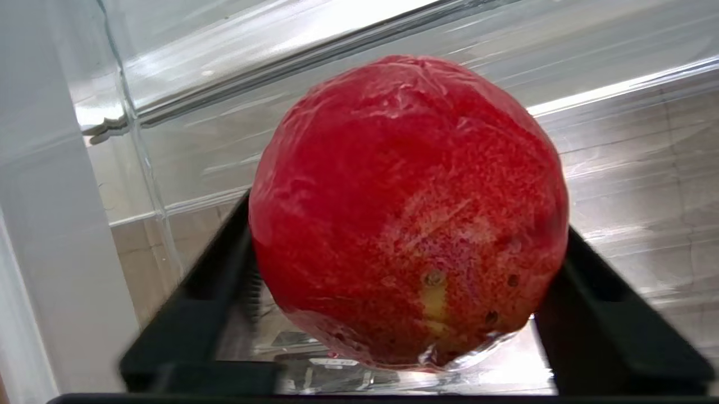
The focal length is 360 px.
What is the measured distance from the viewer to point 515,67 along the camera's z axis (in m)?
0.19

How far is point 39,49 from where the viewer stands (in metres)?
0.18

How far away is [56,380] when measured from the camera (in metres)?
0.16

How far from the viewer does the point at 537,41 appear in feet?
0.61
